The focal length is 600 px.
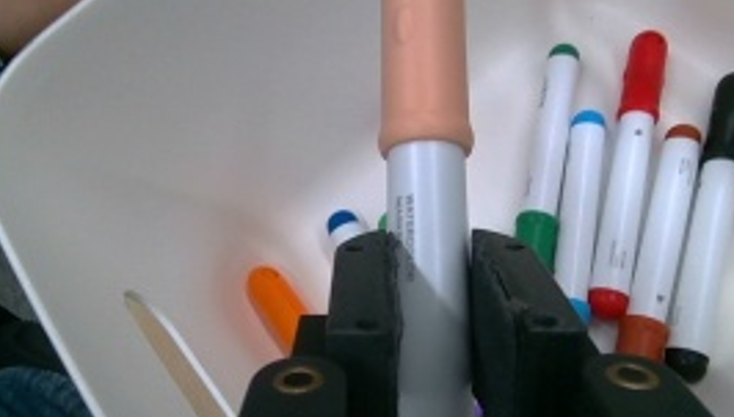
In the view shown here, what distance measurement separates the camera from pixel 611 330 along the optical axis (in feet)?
0.76

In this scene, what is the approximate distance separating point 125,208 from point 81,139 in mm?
27

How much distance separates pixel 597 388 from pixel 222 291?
196 millimetres

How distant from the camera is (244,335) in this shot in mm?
241

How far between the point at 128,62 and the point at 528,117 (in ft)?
0.57

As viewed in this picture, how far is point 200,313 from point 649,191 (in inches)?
7.30

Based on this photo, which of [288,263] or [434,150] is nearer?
[434,150]

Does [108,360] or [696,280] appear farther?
[696,280]

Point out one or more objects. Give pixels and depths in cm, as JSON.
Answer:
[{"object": "bin", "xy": [211, 84], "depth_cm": 20.8}]

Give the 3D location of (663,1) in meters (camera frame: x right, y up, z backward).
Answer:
(0.132, 0.092, -0.266)

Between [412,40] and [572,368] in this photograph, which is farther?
[412,40]

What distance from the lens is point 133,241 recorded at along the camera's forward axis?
194 mm

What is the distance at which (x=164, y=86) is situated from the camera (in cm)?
19.5

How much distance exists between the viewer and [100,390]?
0.12 m

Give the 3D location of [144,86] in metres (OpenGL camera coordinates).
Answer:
(-0.069, 0.038, -0.189)

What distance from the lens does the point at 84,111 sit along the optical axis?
17.6 cm

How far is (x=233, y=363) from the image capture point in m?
0.21

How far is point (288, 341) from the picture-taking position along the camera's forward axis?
0.798 ft
